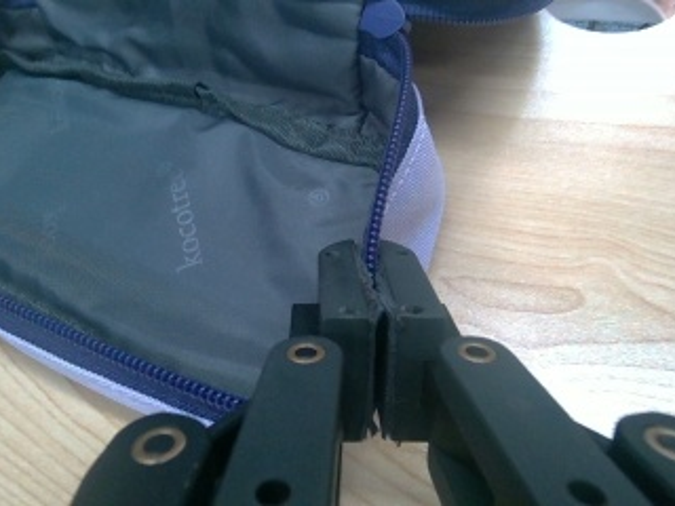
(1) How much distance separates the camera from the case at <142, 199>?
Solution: In this image, the depth of the case at <142, 199> is roughly 6.2 inches.
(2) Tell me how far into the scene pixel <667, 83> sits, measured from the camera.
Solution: The distance between the lens and pixel <667, 83> is 6.0 inches.
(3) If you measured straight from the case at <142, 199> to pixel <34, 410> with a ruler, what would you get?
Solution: The real-world distance between the case at <142, 199> and pixel <34, 410> is approximately 2.9 inches.
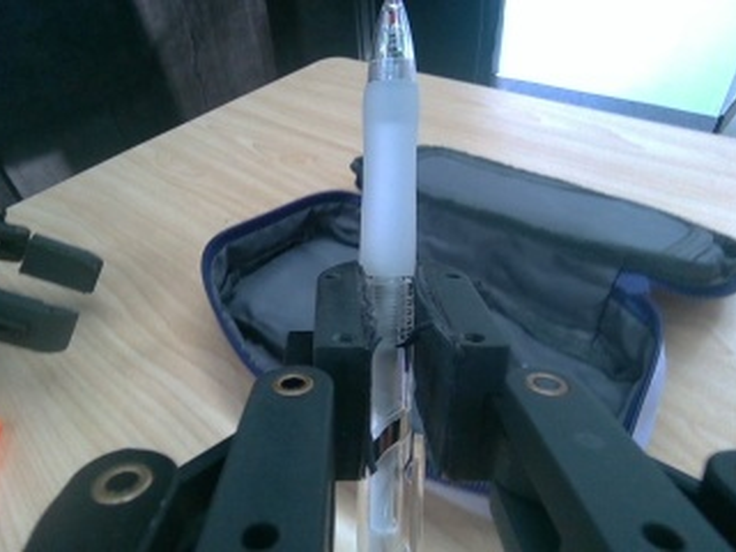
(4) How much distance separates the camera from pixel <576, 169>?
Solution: In this image, the depth of pixel <576, 169> is roughly 14.5 inches.
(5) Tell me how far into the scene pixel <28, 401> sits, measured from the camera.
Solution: The distance between the lens and pixel <28, 401> is 9.9 inches.
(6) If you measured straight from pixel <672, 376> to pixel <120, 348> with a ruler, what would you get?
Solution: The real-world distance between pixel <672, 376> and pixel <120, 348> is approximately 11.1 inches.
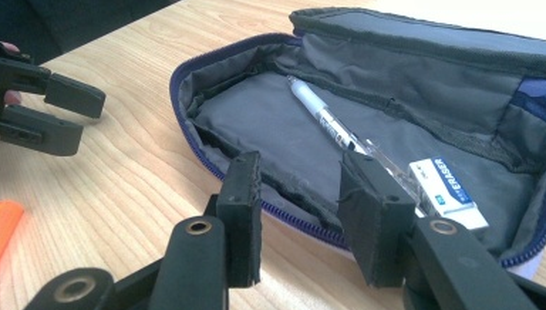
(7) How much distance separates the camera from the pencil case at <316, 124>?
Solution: In this image, the depth of the pencil case at <316, 124> is roughly 8.1 inches.
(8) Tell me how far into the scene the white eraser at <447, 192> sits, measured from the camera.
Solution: The distance between the lens and the white eraser at <447, 192> is 5.7 inches.
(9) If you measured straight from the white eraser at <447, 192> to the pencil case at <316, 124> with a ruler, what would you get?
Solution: The real-world distance between the white eraser at <447, 192> and the pencil case at <316, 124> is approximately 3.5 inches.
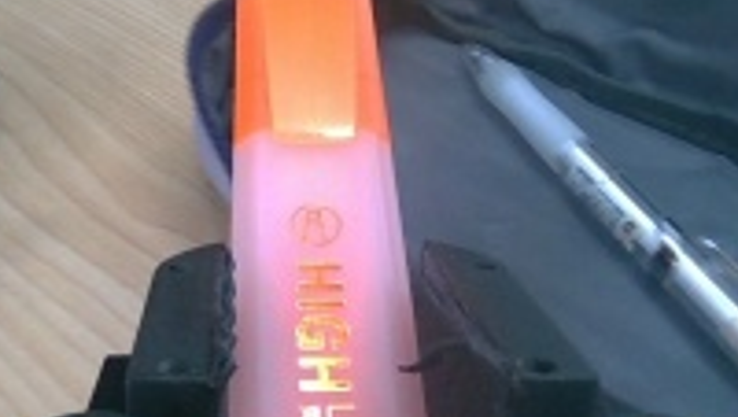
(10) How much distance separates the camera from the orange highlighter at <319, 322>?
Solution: In this image, the depth of the orange highlighter at <319, 322> is roughly 3.7 inches.
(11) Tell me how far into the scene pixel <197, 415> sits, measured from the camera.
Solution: The distance between the lens and pixel <197, 415> is 2.8 inches.
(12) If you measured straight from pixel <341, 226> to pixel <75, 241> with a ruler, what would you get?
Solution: The real-world distance between pixel <341, 226> and pixel <75, 241> is approximately 5.5 inches.
